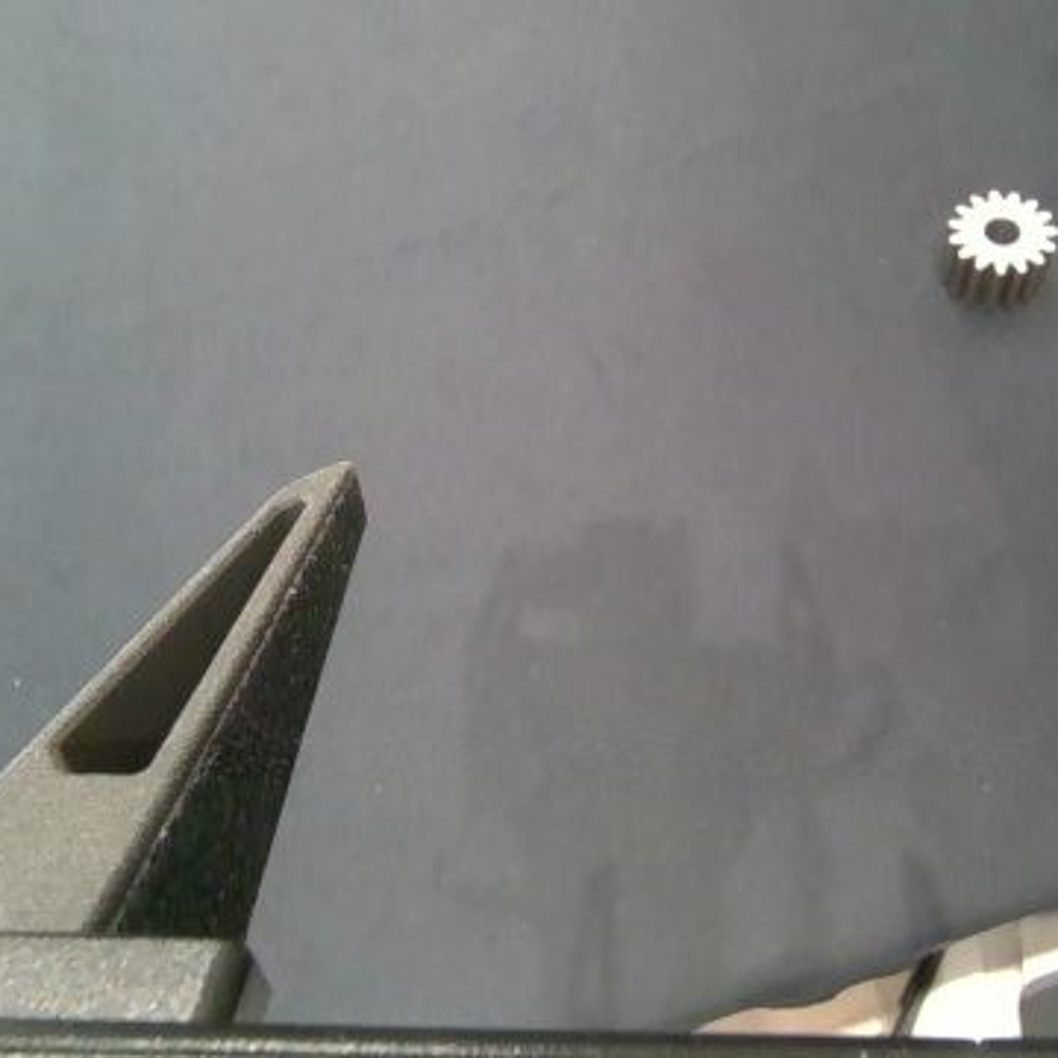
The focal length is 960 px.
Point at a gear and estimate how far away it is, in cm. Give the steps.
Position in the image: (1000, 251)
Edge pixels: (990, 304), (1011, 192)
Apparent size = √((1011 - 990)² + (304 - 192)²) = 114 px
True size ≈ 4.7 cm
Distance = focal length · true size / apparent size = 960 · 4.7 / 114 = 39.6 cm
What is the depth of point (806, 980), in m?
0.30
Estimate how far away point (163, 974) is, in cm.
6.1
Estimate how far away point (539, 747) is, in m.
0.34
